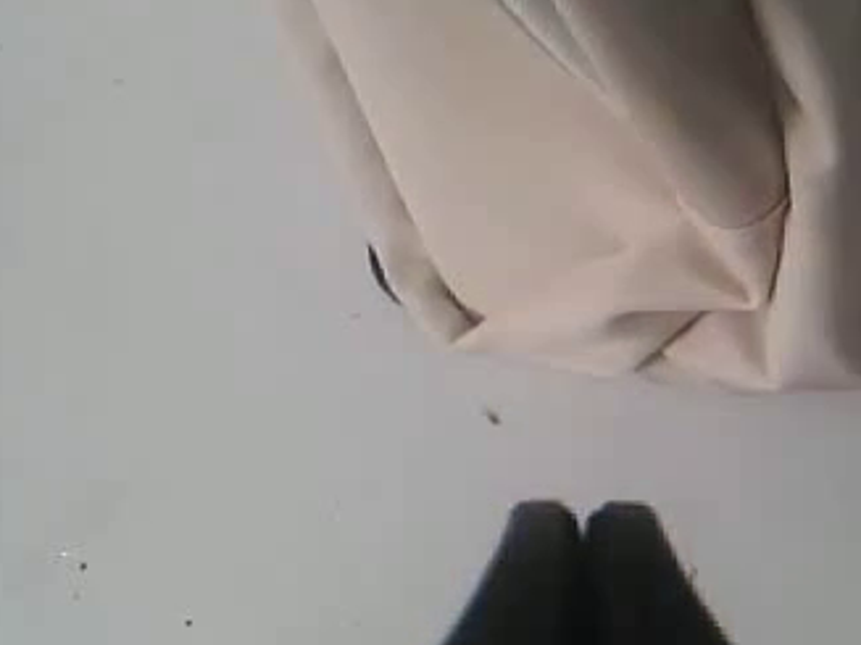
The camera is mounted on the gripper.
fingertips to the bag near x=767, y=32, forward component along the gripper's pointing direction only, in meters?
0.111m
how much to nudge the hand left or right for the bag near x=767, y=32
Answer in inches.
1.2in to the right
